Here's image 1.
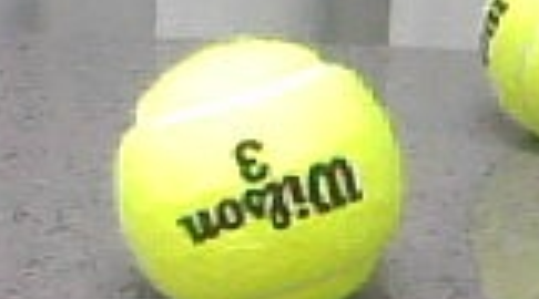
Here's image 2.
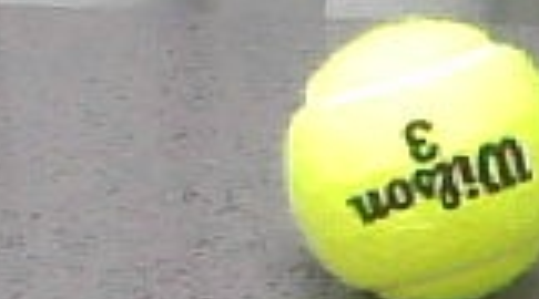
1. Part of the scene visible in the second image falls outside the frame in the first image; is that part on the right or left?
left
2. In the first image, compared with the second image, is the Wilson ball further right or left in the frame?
left
